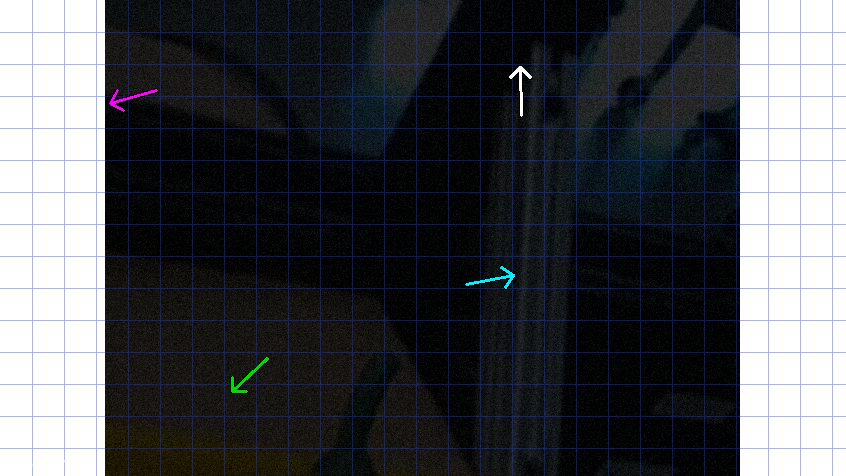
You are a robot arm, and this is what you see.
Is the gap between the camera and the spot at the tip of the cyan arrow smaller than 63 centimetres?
Yes.
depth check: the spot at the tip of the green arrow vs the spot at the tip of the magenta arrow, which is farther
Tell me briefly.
The spot at the tip of the magenta arrow sits farther back.
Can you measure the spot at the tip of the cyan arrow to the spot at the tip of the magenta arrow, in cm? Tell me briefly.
Around 15.2 centimetres.
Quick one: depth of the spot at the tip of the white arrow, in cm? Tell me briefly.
The depth is 37.0 centimetres.
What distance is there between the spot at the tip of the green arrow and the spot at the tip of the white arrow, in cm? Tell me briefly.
Around 14.5 centimetres.
